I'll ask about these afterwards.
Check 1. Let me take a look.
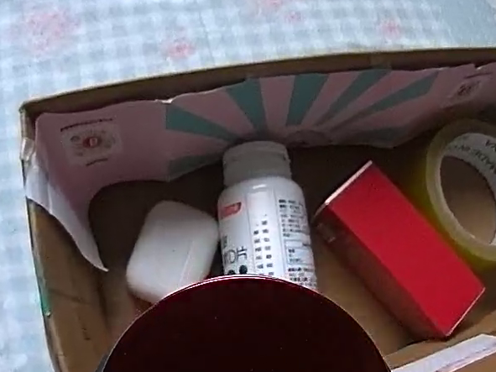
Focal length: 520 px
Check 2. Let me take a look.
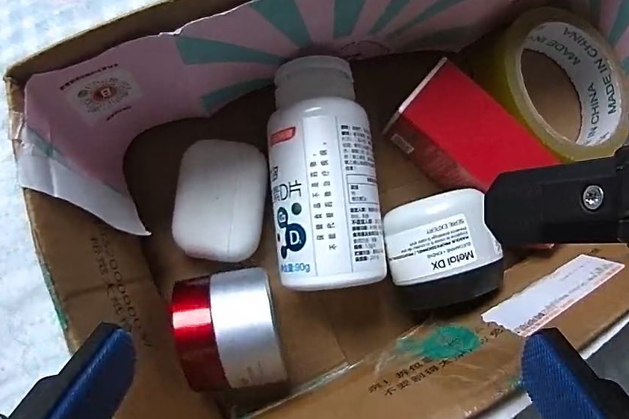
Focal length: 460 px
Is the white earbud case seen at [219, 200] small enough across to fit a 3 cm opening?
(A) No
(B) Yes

A

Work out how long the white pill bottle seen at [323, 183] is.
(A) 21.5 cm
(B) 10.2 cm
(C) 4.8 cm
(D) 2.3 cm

B

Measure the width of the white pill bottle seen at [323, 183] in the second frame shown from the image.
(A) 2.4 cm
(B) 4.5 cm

B

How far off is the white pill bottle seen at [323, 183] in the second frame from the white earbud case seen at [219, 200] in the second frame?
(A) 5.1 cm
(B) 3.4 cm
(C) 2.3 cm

A

